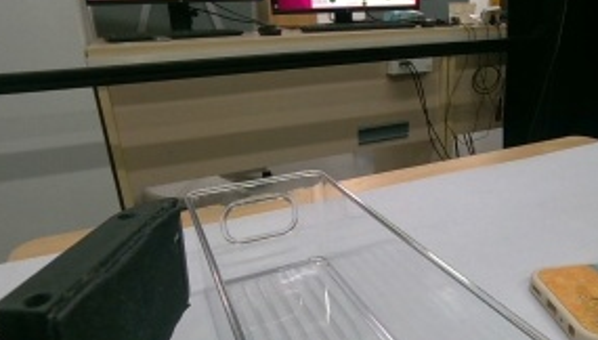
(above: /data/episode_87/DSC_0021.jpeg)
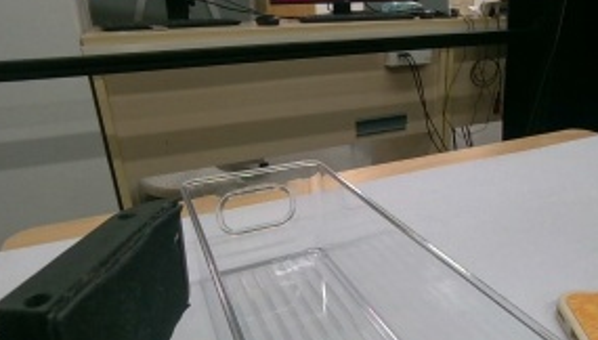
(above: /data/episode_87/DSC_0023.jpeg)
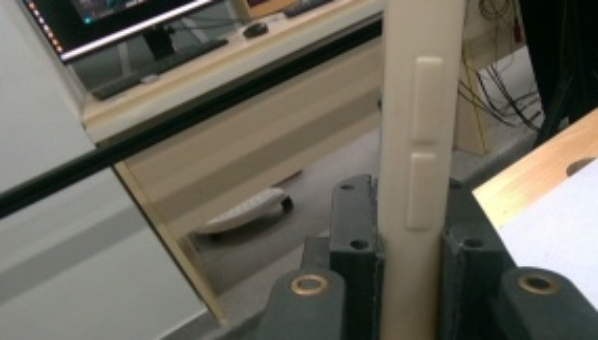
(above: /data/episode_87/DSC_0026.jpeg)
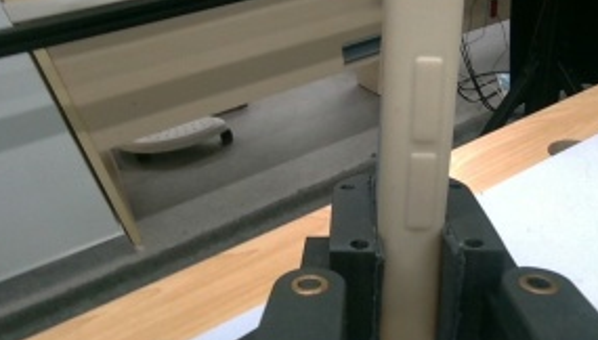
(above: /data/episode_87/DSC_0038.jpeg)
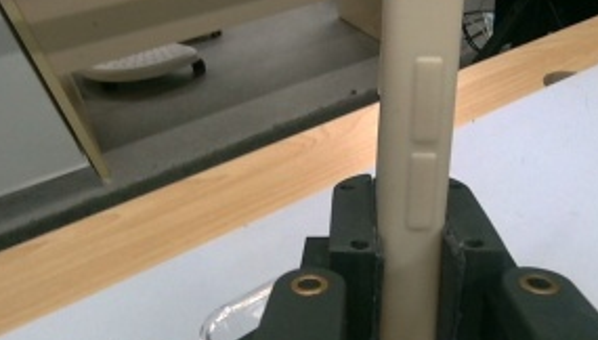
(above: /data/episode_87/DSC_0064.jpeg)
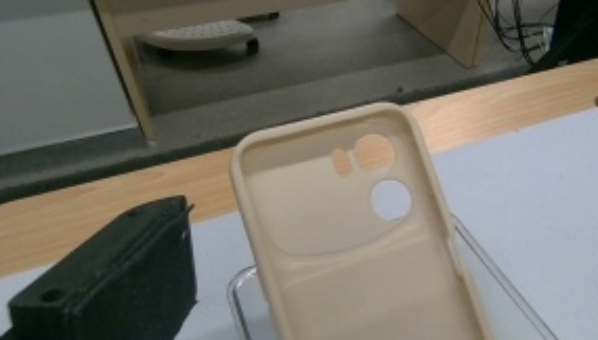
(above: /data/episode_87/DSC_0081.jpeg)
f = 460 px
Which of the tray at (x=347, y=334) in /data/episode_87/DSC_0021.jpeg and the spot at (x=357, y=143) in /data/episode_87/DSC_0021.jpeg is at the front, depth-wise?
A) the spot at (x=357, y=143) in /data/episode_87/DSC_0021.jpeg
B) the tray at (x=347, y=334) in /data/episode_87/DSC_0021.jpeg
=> B
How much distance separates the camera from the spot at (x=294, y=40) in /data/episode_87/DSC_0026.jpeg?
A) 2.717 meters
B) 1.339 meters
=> B
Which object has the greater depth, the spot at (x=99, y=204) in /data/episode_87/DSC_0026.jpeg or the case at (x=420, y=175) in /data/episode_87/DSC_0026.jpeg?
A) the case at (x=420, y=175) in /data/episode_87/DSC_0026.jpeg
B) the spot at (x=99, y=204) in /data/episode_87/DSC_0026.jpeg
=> B
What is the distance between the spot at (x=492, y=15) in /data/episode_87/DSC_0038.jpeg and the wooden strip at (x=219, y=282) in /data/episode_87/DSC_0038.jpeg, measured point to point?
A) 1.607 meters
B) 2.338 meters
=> A
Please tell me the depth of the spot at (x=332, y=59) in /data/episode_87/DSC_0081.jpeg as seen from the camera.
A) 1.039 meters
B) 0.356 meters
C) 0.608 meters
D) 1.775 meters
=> D
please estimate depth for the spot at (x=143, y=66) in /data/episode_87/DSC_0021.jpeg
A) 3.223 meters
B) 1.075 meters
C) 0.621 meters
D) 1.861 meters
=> B
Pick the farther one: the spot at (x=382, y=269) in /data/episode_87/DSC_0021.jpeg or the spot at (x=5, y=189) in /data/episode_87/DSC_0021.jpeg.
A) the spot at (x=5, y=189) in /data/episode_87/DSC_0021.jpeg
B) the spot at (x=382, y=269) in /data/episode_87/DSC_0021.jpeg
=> A
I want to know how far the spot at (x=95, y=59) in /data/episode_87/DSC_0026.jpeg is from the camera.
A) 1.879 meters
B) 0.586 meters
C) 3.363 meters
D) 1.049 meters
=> A
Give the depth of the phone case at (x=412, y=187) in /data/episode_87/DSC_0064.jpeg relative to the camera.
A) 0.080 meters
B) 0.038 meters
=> A
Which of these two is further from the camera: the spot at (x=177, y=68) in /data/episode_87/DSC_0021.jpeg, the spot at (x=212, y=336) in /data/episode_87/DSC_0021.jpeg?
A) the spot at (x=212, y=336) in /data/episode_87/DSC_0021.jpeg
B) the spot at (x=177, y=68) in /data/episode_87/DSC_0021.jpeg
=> B
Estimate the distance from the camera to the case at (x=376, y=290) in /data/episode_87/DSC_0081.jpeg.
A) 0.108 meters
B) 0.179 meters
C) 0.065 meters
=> B
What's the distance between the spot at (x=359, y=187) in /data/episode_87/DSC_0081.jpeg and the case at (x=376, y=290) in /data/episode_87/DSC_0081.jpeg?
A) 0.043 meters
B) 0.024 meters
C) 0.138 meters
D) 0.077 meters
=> A
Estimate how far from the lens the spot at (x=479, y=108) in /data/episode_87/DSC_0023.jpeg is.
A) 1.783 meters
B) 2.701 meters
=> A
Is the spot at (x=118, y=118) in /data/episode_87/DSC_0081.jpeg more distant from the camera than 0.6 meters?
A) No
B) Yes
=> B
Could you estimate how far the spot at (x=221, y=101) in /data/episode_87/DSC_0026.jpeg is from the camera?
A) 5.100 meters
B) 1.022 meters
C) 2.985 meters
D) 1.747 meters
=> B
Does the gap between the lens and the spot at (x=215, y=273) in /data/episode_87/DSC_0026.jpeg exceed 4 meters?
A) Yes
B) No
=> B
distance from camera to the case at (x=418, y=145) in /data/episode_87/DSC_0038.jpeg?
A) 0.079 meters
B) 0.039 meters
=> A
